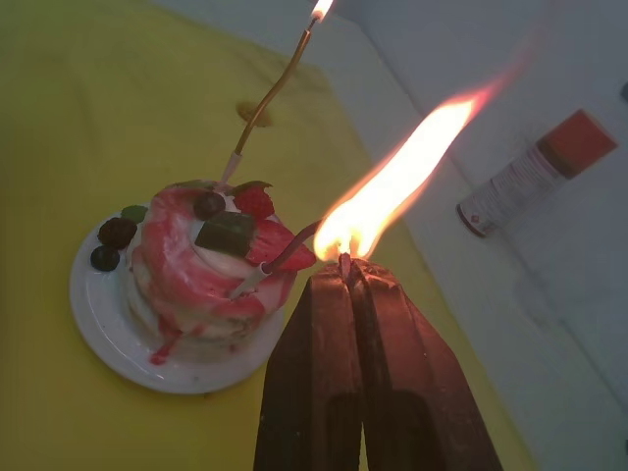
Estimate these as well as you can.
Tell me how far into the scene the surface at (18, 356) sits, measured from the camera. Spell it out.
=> seventeen centimetres
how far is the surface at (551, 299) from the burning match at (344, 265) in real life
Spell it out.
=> forty-nine centimetres
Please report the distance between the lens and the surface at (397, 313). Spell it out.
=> seven centimetres
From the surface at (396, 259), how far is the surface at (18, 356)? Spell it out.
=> thirty centimetres
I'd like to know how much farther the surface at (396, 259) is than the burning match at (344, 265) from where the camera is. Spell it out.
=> twenty-eight centimetres
